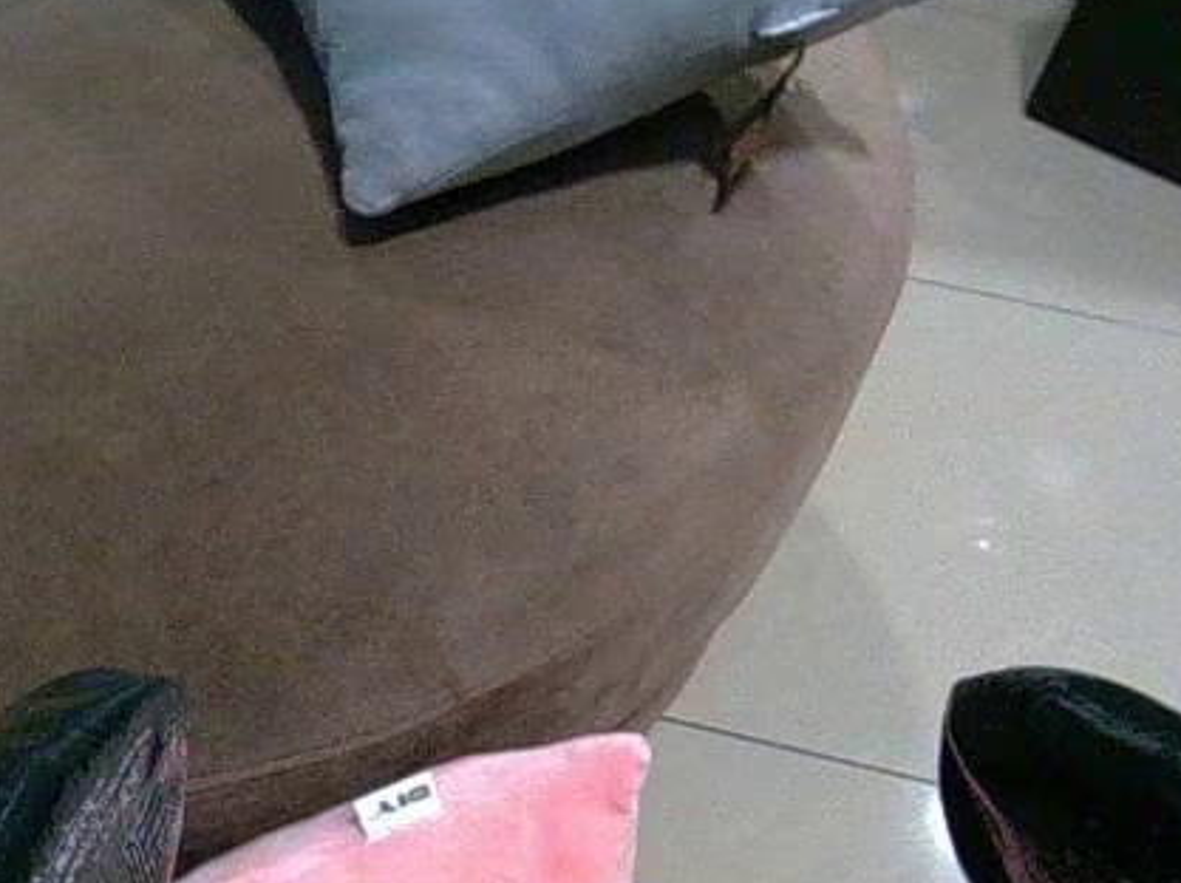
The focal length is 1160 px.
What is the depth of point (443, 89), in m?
0.439
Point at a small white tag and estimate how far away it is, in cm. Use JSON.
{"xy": [409, 802], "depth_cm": 41.3}
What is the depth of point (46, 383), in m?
0.438
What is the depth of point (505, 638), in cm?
43.5
